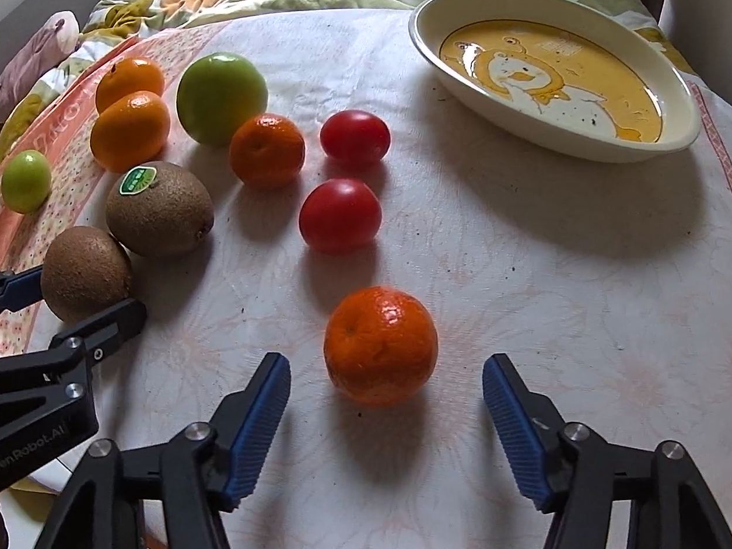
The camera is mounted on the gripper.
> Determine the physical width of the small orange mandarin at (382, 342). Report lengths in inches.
1.4
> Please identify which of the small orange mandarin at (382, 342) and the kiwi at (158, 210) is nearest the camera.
small orange mandarin
